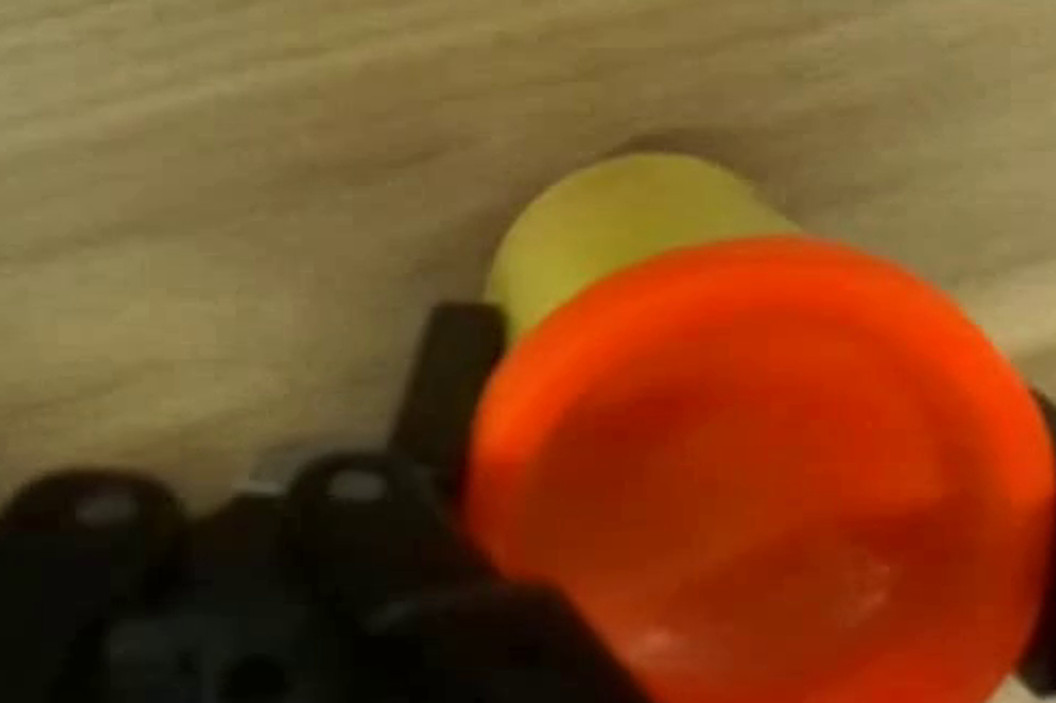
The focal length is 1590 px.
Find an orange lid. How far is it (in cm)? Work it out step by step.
Position in the image: (767, 474)
Opposite edges: (573, 297), (999, 680)
Apparent size = √((999 - 573)² + (680 - 297)²) = 573 px
True size ≈ 5.1 cm
Depth = focal length · true size / apparent size = 1590 · 5.1 / 573 = 14.2 cm
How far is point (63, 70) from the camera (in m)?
0.18
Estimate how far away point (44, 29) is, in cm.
18.4
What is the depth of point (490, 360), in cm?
16.1
